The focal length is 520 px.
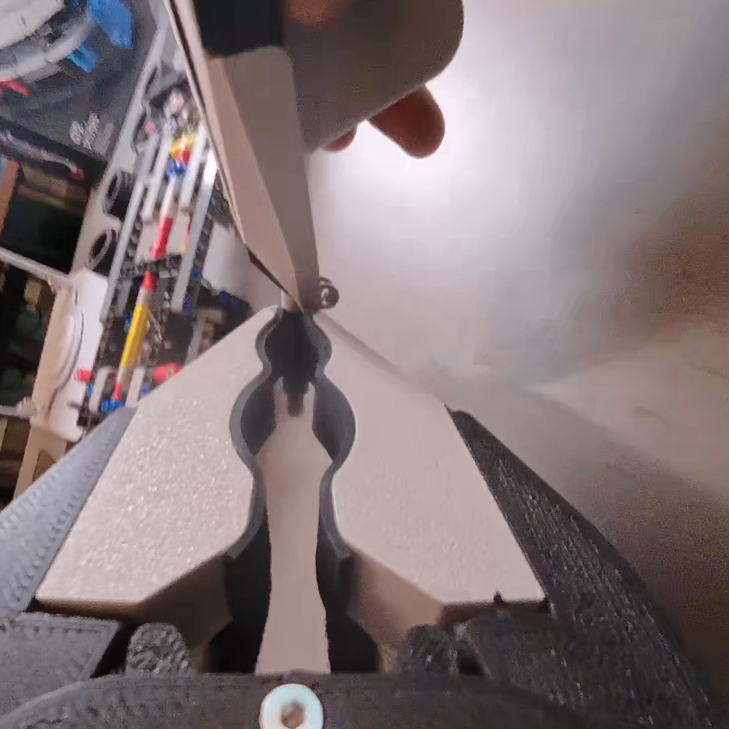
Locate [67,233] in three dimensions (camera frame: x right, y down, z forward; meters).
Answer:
(-1.019, -0.446, 1.650)

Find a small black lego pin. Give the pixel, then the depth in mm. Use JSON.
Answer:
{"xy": [328, 294], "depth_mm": 145}

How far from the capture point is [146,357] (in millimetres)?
244

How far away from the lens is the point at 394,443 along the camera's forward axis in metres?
0.090

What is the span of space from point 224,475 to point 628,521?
9.8cm

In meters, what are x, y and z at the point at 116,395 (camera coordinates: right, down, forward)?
(-0.117, 0.014, 0.231)

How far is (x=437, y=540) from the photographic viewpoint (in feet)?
0.244

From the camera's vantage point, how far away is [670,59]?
0.488 ft

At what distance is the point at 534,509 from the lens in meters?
0.081

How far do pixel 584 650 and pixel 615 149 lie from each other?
13.4 cm

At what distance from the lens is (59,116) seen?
0.495 metres

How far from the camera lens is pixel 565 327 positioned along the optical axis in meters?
0.152

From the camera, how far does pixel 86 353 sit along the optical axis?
441 millimetres
